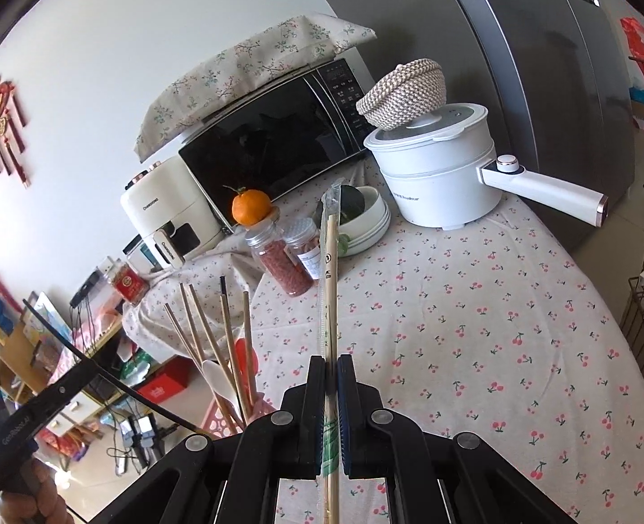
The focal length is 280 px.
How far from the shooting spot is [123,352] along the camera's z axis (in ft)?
2.723

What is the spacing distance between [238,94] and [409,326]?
1.852 feet

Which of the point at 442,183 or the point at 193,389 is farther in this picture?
the point at 193,389

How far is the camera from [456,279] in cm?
36.3

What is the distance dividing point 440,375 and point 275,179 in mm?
542

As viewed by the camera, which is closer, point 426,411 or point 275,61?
point 426,411

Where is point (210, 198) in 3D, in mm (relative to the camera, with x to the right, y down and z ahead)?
(-262, -154, 609)

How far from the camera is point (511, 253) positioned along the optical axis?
0.341m

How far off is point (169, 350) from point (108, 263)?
0.508 m

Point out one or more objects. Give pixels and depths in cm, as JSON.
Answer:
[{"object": "white pot", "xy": [439, 174], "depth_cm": 38.1}, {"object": "white spoon", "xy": [216, 377], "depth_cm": 25.1}]

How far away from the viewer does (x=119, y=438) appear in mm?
852

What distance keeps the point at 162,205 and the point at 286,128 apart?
0.370 meters

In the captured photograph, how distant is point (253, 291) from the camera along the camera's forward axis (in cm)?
71.8

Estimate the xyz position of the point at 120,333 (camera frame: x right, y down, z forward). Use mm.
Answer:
(-810, 257, 868)

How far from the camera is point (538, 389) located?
0.623ft

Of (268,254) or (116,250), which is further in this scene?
(116,250)

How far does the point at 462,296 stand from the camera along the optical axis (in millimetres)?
335

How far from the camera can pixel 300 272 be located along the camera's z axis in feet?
1.644
